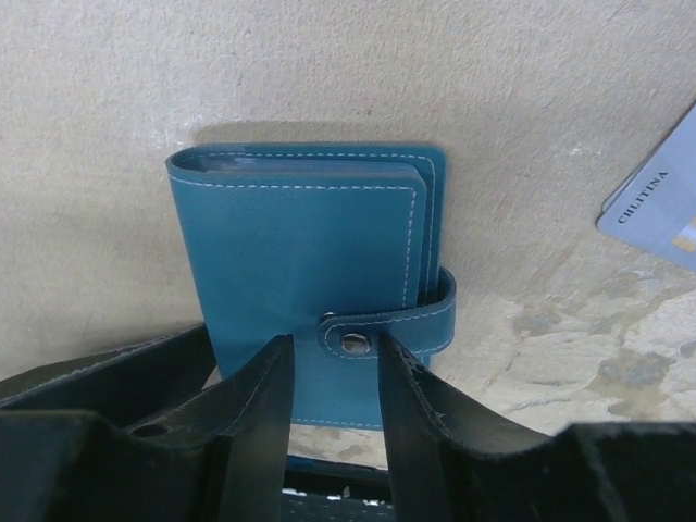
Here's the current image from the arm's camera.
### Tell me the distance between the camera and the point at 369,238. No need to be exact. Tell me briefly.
Looks like 13 centimetres.

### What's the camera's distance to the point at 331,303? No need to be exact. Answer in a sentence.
It's roughly 15 centimetres from the lens.

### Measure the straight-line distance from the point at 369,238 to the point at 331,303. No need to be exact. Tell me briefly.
roughly 3 centimetres

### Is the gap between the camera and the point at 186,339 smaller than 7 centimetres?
No.

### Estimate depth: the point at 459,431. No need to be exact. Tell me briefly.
About 7 centimetres.

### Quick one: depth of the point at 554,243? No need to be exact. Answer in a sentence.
The camera is 15 centimetres from the point at 554,243.

